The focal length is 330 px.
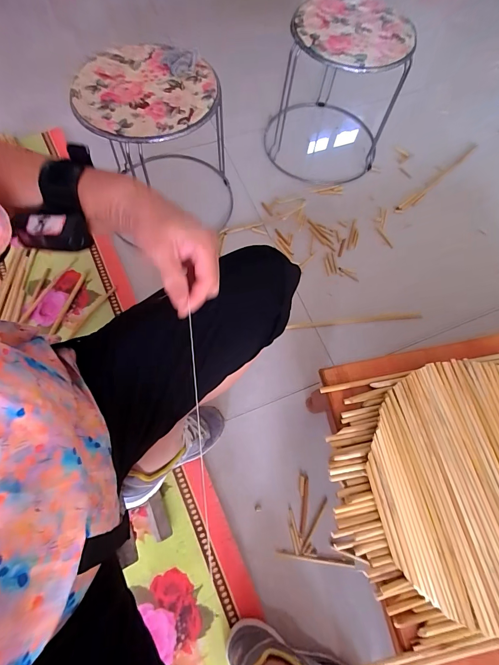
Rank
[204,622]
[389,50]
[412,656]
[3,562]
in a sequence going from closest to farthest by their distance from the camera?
[3,562], [412,656], [204,622], [389,50]

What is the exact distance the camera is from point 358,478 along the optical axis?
1.562 ft

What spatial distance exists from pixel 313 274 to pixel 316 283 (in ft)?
0.091

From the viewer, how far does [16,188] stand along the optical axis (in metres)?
0.326

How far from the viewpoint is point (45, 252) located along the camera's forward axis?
833mm

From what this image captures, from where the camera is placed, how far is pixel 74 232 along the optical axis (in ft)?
0.977

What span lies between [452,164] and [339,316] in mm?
691

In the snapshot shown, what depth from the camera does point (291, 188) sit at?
993 millimetres

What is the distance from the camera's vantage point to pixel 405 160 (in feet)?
3.418

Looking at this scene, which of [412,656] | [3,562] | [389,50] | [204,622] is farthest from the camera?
[389,50]

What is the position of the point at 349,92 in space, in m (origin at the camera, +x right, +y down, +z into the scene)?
(0.341, -0.817, 1.094)

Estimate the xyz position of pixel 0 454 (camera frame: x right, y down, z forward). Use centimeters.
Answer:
(-16.9, 8.3, 22.1)

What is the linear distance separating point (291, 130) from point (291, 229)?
62.0 centimetres

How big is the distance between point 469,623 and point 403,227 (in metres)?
0.890

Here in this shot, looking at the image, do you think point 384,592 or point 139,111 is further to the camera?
point 139,111

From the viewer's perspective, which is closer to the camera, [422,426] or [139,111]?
[422,426]

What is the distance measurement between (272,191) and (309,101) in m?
0.423

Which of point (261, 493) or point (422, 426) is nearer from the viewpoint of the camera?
point (422, 426)

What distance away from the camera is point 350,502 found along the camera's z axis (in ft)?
1.510

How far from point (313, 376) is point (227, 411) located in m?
0.231

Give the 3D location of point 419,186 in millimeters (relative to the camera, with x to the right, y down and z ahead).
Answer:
(528, -455, 1011)

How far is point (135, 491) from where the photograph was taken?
0.549 meters

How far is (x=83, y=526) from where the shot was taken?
0.281 m
